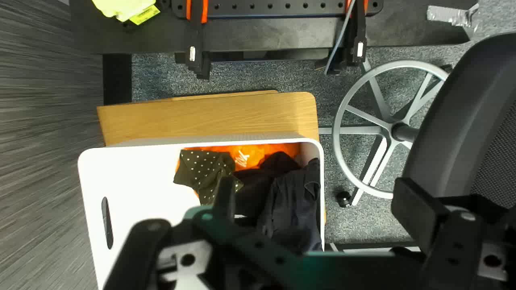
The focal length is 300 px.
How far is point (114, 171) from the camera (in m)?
0.571
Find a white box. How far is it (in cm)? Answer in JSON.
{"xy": [126, 169], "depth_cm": 60.2}
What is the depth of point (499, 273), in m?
0.112
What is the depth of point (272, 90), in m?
1.247
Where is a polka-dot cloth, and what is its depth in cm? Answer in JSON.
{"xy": [204, 165], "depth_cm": 55.9}
